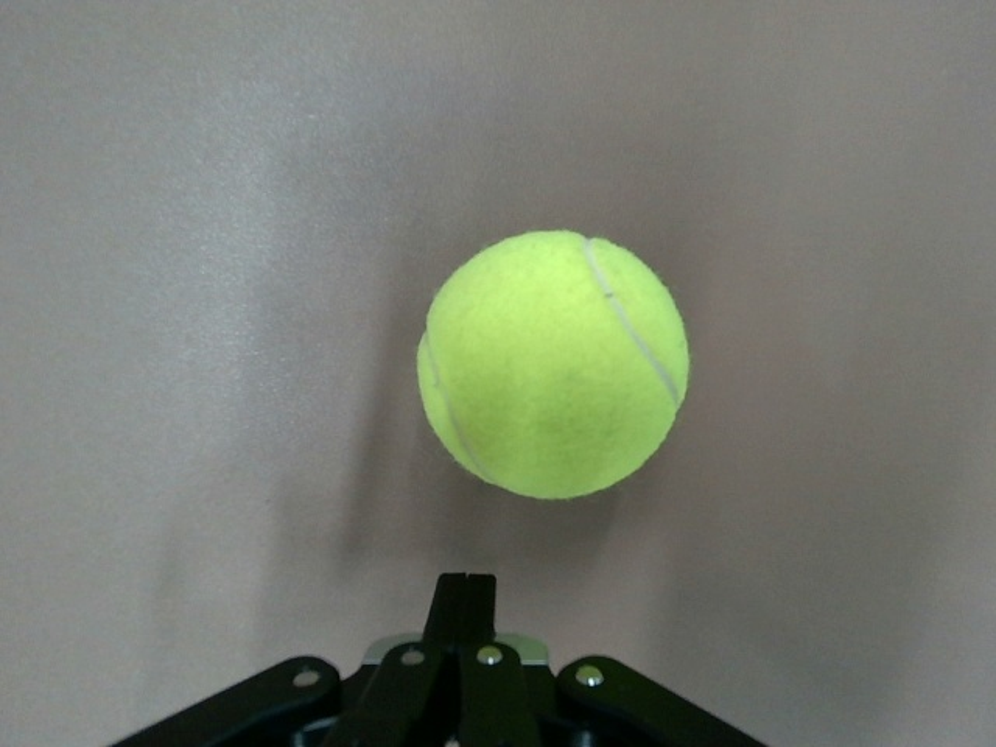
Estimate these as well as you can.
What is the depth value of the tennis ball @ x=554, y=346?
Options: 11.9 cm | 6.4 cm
11.9 cm
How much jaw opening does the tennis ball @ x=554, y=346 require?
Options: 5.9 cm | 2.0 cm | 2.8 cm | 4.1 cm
5.9 cm
